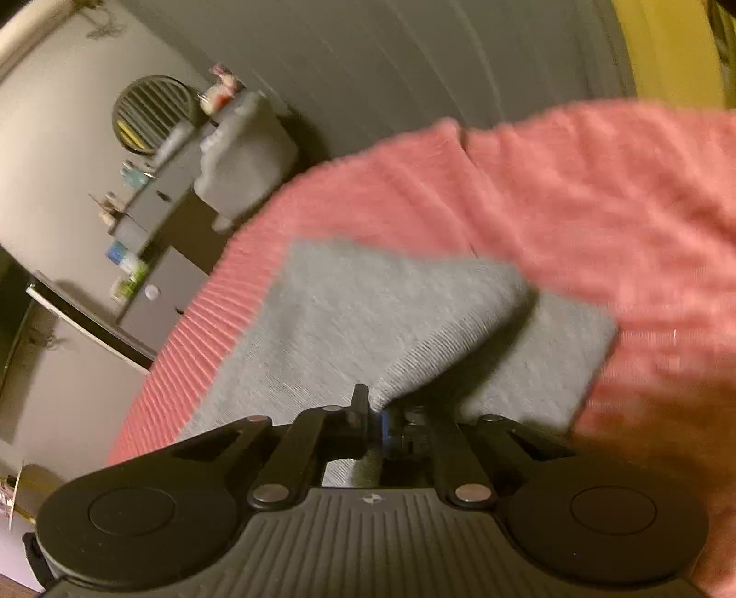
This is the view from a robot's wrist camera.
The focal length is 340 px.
Input: From the camera, how far is the spot at x=414, y=69? (in centimetres)
Output: 81.1 cm
Input: What's the camera's distance to the spot at x=153, y=112? (in centimetres)
Output: 128.6 cm
Input: Looking at this photo, what's the depth of the spot at x=416, y=173? (in centimetres)
Output: 28.0 cm
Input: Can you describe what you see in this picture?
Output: A black gripper holds part of a grey cloth lying on a reddish bed cover, with a grey dresser and some small items in the tilted background.
Input: Tell me if the grey stool at x=243, y=156 is nearer to the camera than 260 cm.
Output: Yep
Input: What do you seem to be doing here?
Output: Folding or handling cloth
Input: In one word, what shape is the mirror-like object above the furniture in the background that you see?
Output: Round
